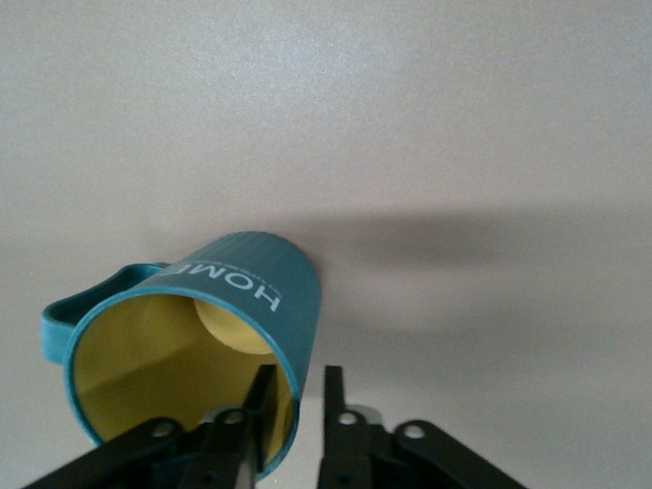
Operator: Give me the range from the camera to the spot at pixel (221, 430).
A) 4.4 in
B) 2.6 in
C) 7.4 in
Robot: A)
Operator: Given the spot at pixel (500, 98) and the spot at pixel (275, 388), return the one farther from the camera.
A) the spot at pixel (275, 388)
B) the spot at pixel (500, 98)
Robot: B)
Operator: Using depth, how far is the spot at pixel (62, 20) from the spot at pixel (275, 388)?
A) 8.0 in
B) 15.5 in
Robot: A)
